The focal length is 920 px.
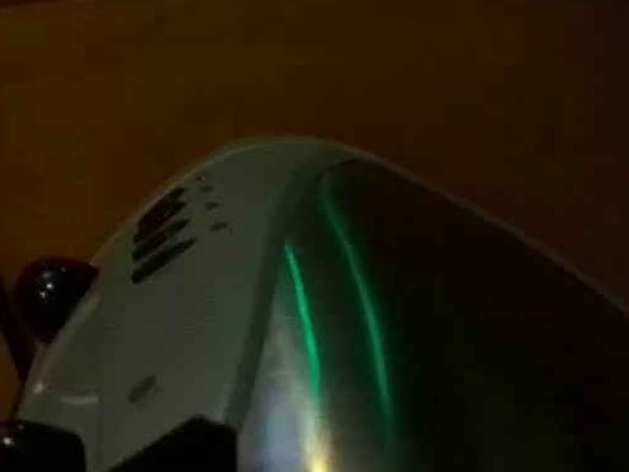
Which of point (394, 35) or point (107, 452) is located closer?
point (107, 452)

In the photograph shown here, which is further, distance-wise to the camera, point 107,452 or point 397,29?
point 397,29

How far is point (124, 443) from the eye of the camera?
161 mm

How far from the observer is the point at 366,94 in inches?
12.03

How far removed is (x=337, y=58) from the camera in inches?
11.88

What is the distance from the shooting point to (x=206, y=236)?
210 millimetres

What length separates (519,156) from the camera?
0.32 m

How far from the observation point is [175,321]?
0.19m

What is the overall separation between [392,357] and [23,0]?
191 millimetres

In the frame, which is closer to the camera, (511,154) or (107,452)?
(107,452)

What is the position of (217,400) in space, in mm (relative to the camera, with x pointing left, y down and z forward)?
(17, 28, 157)

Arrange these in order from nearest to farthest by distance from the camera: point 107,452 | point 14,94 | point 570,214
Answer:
1. point 107,452
2. point 14,94
3. point 570,214

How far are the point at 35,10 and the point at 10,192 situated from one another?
0.200 ft

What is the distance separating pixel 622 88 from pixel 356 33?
0.09 meters

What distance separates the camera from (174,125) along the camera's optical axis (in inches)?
11.93

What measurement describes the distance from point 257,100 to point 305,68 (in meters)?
0.02

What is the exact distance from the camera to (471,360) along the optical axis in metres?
0.17

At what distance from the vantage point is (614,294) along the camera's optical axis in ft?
1.08

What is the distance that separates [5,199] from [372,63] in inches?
5.17

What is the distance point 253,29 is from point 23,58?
0.248 ft

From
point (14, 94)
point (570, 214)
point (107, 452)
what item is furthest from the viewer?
point (570, 214)

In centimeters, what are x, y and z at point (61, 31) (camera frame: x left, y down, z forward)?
(8.2, -6.6, 29.3)

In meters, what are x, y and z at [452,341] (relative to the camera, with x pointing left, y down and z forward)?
(-0.026, 0.020, 0.175)
